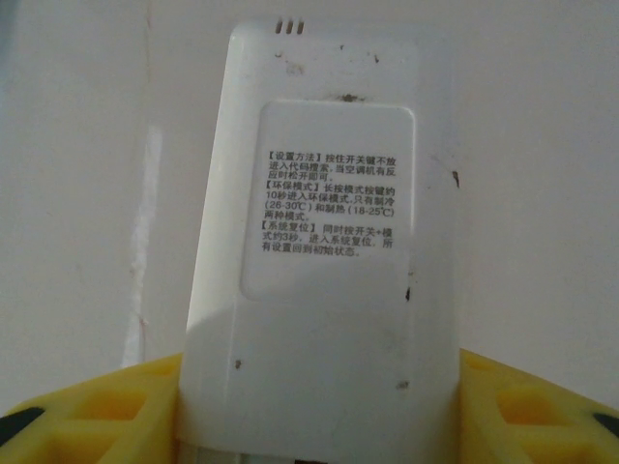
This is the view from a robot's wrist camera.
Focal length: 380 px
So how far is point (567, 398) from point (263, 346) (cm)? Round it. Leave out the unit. 6
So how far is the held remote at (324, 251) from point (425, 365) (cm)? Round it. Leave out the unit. 3
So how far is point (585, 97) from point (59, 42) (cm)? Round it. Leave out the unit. 22
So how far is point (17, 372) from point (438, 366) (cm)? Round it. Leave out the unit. 15
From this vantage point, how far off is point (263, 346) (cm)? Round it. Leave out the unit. 7
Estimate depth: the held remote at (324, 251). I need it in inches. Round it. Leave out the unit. 3
